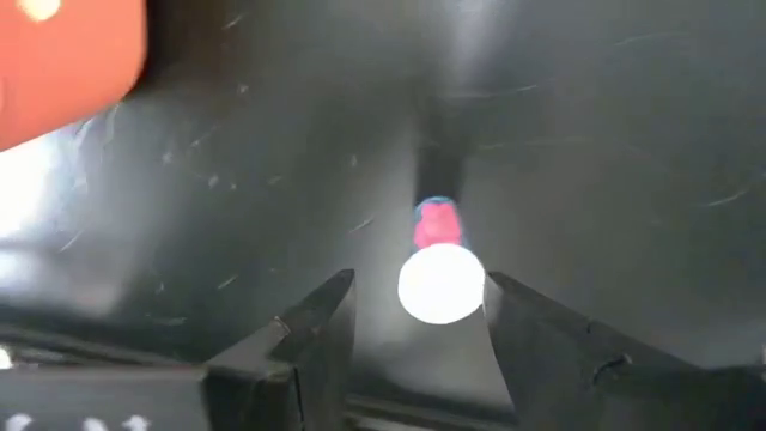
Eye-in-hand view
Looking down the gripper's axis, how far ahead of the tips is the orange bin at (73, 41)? 3.8 centimeters
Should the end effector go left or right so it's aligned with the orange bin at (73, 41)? left
